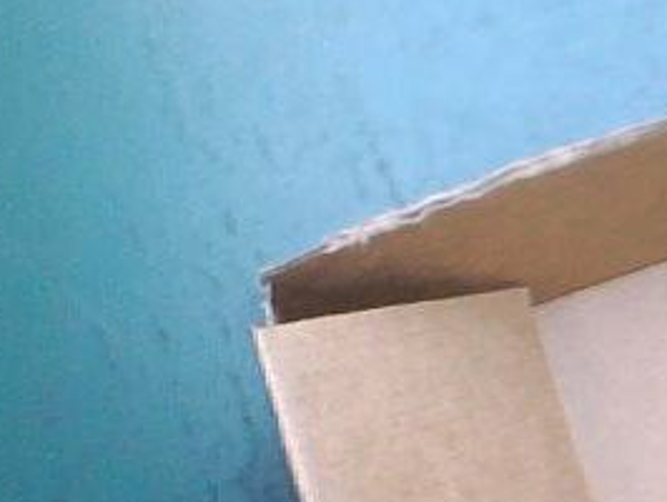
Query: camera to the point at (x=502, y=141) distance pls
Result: The point at (x=502, y=141) sits about 38.1 centimetres away.
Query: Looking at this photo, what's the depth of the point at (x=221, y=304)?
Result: About 37.6 centimetres.
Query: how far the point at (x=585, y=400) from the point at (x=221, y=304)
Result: Around 11.2 centimetres, point to point.
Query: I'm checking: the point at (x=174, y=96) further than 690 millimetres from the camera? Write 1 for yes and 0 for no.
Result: 0
